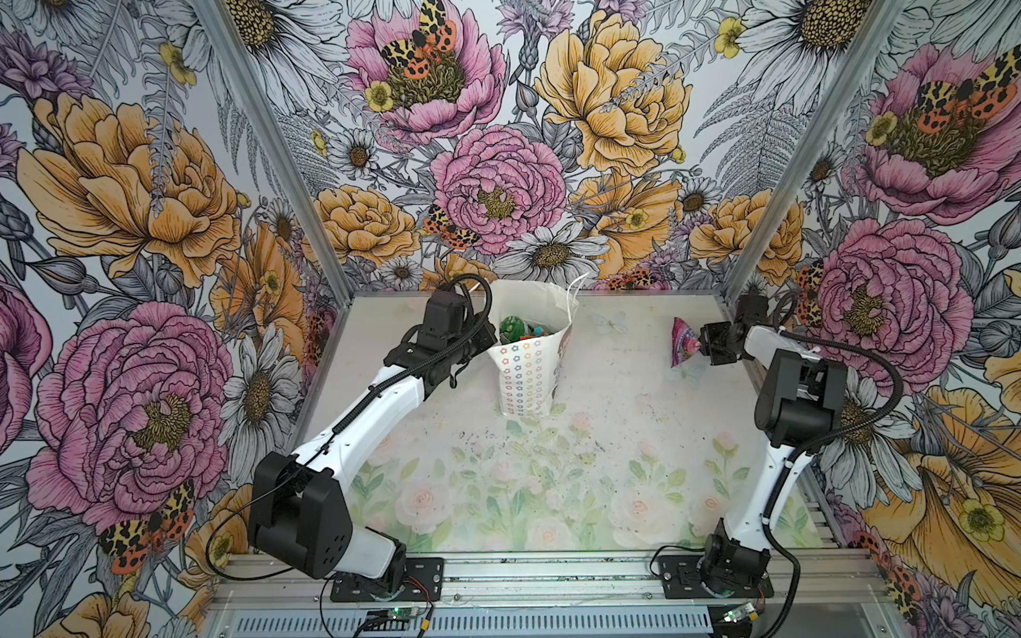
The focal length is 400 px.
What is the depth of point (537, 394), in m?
0.90
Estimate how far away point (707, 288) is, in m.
1.28
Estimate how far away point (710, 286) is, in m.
1.28
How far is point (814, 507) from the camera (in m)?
0.86
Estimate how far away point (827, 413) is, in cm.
57.3
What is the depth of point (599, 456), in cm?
91.3
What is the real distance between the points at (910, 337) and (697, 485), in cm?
47.0
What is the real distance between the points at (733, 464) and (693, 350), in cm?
27.7
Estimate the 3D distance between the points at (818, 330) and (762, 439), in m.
0.47
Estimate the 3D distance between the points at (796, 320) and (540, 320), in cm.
62.9
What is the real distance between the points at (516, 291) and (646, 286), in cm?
54.7
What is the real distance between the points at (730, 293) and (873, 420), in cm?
80.2
